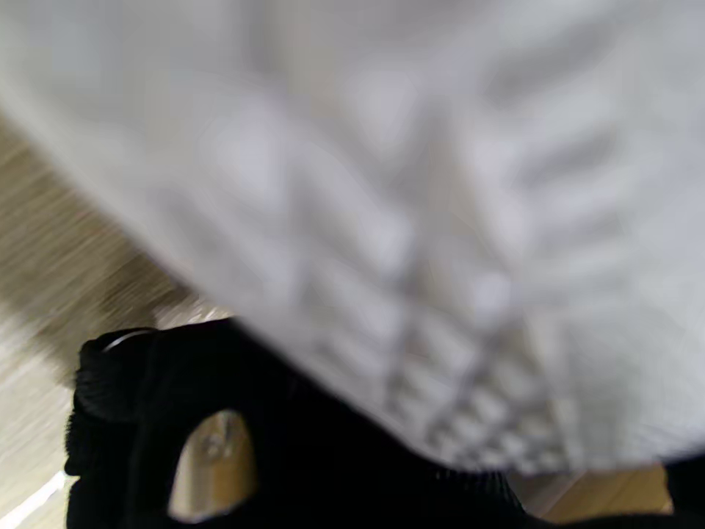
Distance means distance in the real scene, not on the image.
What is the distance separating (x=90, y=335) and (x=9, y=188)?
44mm

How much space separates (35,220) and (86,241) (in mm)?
10

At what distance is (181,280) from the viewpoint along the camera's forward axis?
101mm

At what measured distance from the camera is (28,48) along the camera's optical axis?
5.1 cm

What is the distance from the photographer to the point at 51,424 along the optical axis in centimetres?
10.2

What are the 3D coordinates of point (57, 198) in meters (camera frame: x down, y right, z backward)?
(-0.012, -0.053, -0.067)

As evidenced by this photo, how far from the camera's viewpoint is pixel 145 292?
0.10 metres

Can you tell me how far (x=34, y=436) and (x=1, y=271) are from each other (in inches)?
2.34

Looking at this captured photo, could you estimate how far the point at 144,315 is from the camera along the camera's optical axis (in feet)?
0.33

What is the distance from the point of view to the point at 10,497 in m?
0.11

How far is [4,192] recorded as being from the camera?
61 millimetres

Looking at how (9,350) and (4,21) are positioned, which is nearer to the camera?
(4,21)

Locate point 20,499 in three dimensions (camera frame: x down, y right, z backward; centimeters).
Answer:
(7.2, -10.1, -11.4)

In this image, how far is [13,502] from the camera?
11.2cm

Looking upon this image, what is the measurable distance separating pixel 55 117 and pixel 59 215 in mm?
19

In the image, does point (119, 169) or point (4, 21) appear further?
point (119, 169)

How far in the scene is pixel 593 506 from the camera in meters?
0.40

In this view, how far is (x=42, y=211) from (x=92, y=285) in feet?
0.07

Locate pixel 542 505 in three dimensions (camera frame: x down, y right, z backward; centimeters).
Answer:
(23.8, 18.5, -41.1)

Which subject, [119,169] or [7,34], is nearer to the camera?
[7,34]

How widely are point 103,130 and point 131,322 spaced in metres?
0.05
